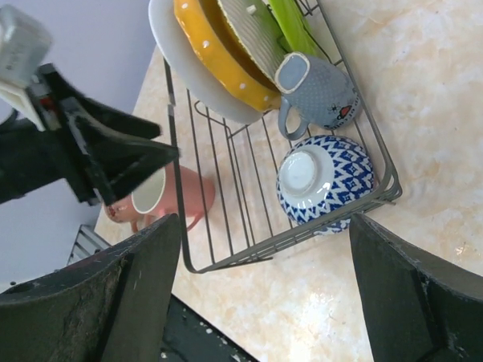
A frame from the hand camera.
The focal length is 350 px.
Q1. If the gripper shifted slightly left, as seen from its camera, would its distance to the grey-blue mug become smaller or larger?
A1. larger

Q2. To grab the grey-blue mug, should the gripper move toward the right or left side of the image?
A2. right

